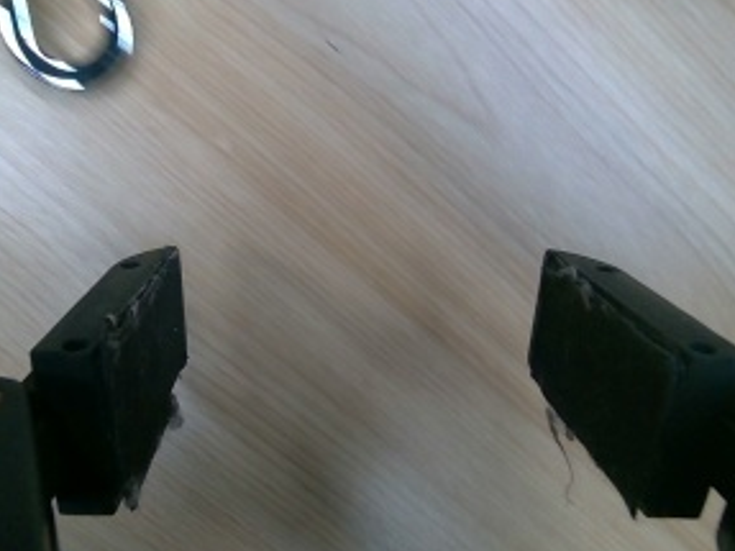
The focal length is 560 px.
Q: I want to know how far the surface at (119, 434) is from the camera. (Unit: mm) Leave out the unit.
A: 66
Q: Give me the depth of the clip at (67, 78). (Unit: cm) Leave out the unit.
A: 10.5
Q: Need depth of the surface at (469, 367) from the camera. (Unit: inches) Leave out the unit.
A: 5.0
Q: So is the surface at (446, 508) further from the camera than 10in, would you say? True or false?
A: False
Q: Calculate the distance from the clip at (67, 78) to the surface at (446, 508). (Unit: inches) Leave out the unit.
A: 4.9
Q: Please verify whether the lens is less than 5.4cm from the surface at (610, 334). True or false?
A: False
